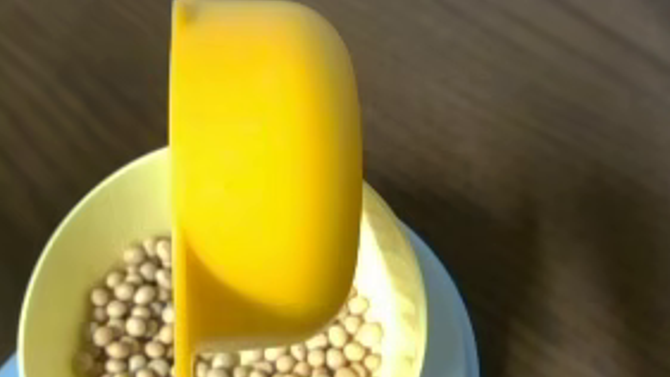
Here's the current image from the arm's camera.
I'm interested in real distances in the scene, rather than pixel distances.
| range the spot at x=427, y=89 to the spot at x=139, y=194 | 147mm. |
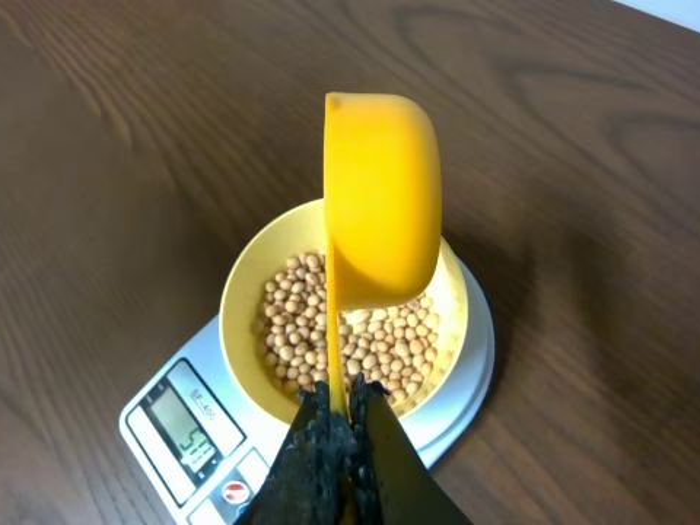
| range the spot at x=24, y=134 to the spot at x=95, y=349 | 250mm. |
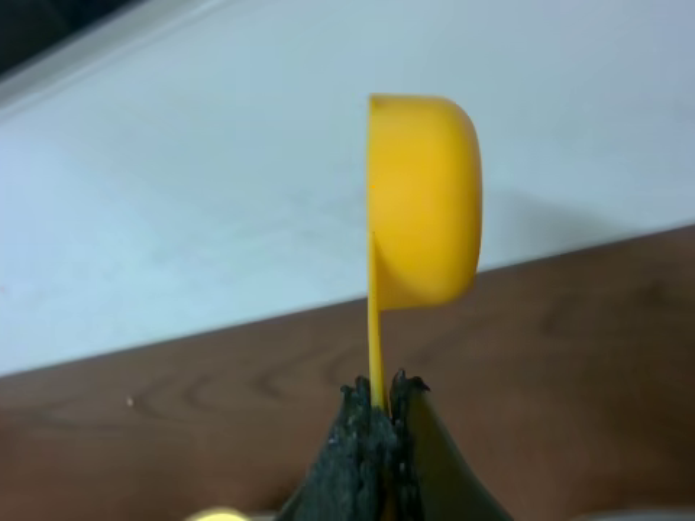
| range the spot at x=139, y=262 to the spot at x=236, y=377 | 188mm. |
